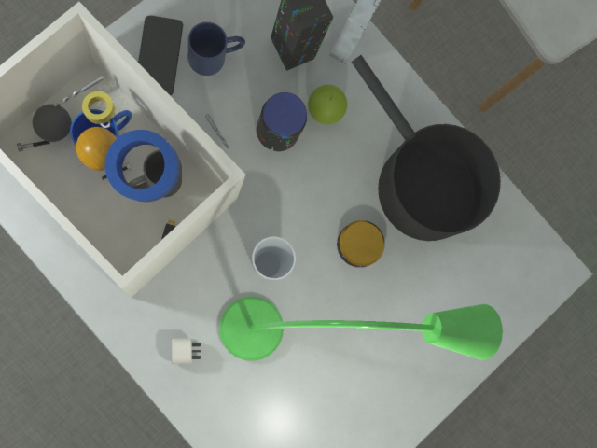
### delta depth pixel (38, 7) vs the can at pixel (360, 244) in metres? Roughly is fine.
0.8 meters

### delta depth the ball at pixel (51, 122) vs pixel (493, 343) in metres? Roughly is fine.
0.3 meters

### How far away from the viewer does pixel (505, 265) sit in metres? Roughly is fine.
1.5 meters

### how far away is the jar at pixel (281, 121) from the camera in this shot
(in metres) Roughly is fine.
1.4 meters

